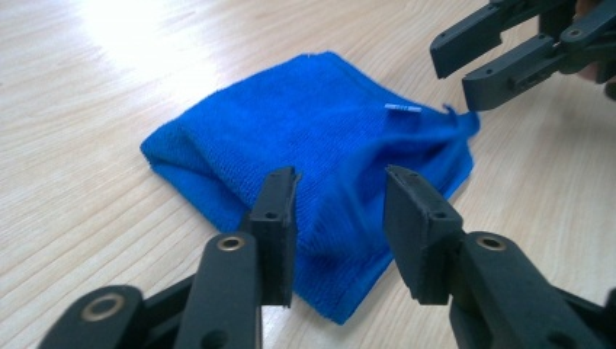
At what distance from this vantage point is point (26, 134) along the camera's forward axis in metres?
0.198

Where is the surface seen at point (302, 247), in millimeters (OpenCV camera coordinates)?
(-3, 32, 139)

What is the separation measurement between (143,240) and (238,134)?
7.4cm

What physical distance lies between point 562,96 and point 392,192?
0.268 metres

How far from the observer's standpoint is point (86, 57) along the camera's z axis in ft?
0.837

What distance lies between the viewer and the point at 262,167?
0.544 ft

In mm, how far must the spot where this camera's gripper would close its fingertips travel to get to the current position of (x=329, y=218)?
33

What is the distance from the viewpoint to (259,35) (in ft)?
0.973

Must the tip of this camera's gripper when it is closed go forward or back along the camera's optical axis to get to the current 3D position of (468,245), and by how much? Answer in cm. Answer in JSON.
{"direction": "back", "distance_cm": 4.6}

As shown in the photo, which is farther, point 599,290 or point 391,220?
point 599,290

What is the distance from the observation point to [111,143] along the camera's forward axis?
198 mm

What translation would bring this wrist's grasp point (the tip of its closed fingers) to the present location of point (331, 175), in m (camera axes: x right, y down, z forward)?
(0.003, -0.007, 0.058)

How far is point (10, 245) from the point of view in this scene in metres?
0.152

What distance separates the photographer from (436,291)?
7.7cm

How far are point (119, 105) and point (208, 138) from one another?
99 mm

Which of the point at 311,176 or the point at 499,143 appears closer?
the point at 311,176

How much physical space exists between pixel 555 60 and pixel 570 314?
0.501 ft

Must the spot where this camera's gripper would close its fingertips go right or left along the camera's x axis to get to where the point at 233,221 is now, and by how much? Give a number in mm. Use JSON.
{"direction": "left", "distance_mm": 47}

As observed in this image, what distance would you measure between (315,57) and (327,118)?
0.063 meters

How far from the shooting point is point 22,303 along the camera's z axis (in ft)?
0.447

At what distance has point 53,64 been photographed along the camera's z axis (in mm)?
246

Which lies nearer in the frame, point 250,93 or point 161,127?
point 161,127

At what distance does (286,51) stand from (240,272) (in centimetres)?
25.5

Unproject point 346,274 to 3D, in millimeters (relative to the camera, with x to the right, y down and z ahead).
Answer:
(17, 44, 141)

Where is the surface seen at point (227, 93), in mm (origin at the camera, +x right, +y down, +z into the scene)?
(-51, -51, 198)

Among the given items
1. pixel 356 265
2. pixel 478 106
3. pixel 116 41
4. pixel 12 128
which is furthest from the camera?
pixel 116 41

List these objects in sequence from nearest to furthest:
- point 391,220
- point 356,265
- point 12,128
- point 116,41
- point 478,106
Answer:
point 391,220
point 356,265
point 478,106
point 12,128
point 116,41
